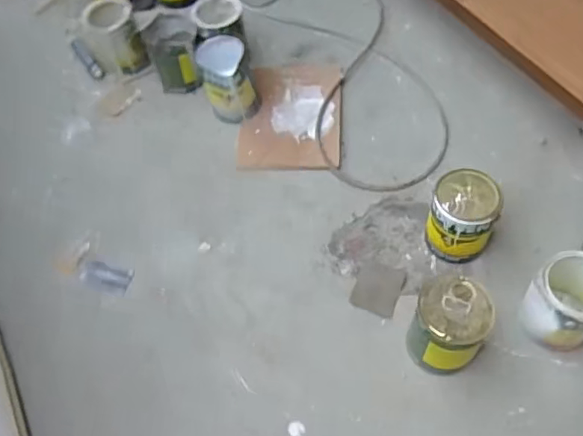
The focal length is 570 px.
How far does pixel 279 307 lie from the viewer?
4.662 ft

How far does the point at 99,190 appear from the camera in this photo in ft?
5.28

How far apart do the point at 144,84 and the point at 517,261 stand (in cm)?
122.2

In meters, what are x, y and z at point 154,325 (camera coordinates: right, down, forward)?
(-0.338, 0.264, 1.400)

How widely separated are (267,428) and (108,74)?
119.9 cm

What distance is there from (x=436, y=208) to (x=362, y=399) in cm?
47.0

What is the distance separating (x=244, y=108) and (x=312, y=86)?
0.24 meters

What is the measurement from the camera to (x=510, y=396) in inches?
49.25

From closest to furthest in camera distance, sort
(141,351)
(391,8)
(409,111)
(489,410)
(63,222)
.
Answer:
(489,410) < (141,351) < (63,222) < (409,111) < (391,8)

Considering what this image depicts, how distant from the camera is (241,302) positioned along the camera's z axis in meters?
1.43

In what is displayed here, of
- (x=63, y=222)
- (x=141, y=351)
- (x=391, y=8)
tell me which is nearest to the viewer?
(x=141, y=351)

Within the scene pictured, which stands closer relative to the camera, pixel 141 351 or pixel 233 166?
pixel 141 351

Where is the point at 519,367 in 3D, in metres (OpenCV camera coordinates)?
(0.514, 0.339, 1.283)

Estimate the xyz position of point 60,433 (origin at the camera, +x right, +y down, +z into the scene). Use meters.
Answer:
(-0.506, 0.471, 1.241)

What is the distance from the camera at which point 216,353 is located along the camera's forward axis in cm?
136.2

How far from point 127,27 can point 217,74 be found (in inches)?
14.67

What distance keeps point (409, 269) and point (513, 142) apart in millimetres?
504

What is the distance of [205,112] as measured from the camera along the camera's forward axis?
173.2 cm

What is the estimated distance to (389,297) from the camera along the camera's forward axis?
1.41 m

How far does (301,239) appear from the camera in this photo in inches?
59.13

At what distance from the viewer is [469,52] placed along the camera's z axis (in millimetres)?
1801

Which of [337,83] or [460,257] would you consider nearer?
[460,257]
